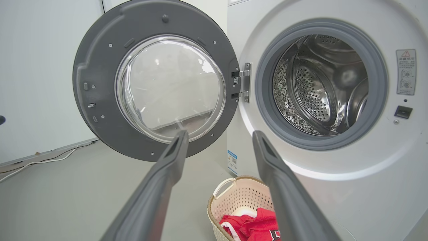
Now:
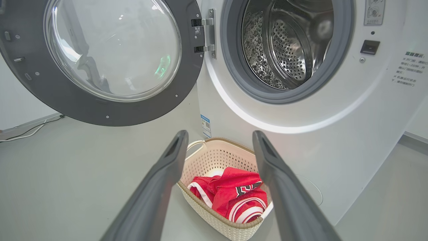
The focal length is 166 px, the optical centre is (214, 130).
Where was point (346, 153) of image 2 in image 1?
[382, 204]
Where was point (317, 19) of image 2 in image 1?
[341, 69]
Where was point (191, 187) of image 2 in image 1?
[223, 226]
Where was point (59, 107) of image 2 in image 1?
[115, 145]
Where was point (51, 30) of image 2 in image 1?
[124, 83]
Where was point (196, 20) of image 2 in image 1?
[235, 72]
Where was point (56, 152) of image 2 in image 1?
[88, 176]
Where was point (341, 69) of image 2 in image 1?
[376, 127]
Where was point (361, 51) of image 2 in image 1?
[395, 114]
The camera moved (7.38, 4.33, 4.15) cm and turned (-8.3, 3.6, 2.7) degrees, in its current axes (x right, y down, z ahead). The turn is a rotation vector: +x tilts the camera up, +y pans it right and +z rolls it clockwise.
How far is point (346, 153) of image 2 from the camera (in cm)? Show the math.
In image 1: (382, 204)
Lens distortion: too large to triangulate
Depth ≈ 33.8 cm
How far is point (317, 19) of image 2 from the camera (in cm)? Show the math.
In image 1: (341, 69)
Lens distortion: small
Without the rotation = (341, 69) rotated by (8.3, -3.6, -2.7) degrees = (329, 38)
Disparity in y = 38 − 19 = 19 px
Pixels from centre = 38 − 130 = -92 px
Depth = (focal length × move down − pixels from centre × move ahead) ÷ disparity = (166 × 4.33 − (-92) × 4.15) ÷ 19 = (718.78 − (-381.8)) ÷ 19 = 1100.58 ÷ 19 = 57.9 cm
